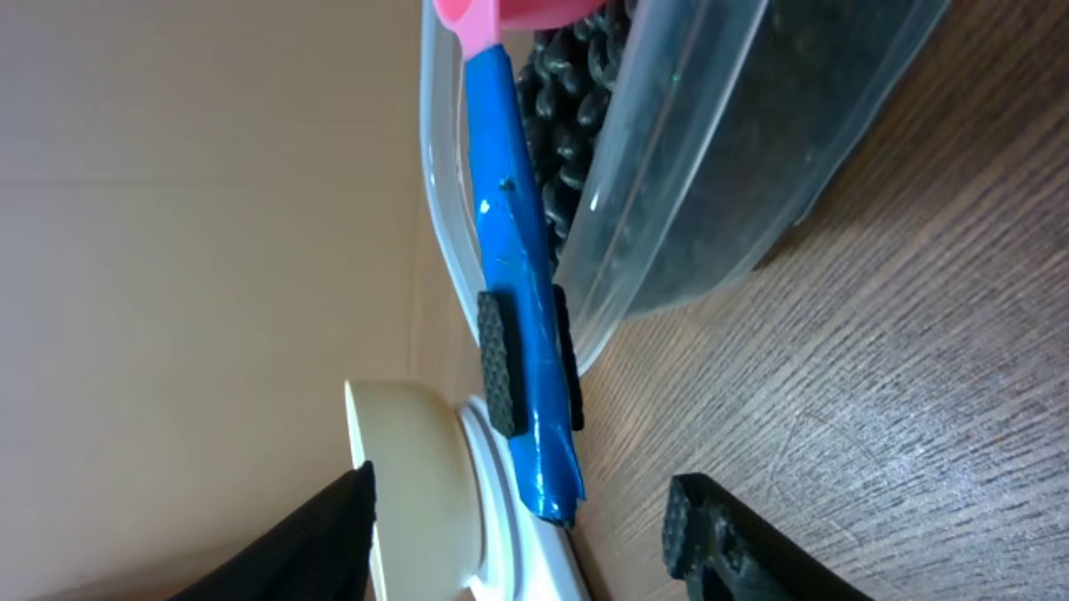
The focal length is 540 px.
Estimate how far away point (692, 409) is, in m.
0.191
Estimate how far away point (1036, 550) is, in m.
0.101
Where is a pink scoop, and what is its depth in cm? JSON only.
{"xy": [485, 24], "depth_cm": 9.7}
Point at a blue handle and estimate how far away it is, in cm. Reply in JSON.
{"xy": [510, 217], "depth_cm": 9.4}
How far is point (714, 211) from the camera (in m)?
0.111
